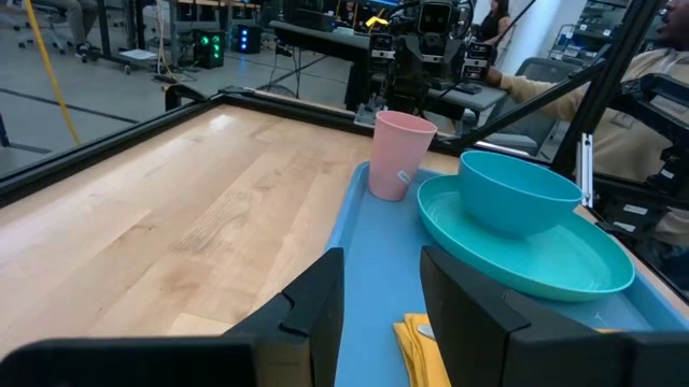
1. Fingertips to the cup, what's the distance? [cm] A rough figure will do.
roughly 34 centimeters
2. How much more must the gripper move forward for its fingers to be level with the blue bowl at (520,198)? [cm] A rough figure will do.
About 26 centimeters.
3. how far left-right is the blue bowl at (520,198) relative to the hand
[cm] A rough figure will do.
Best guess: 18 centimeters to the right.
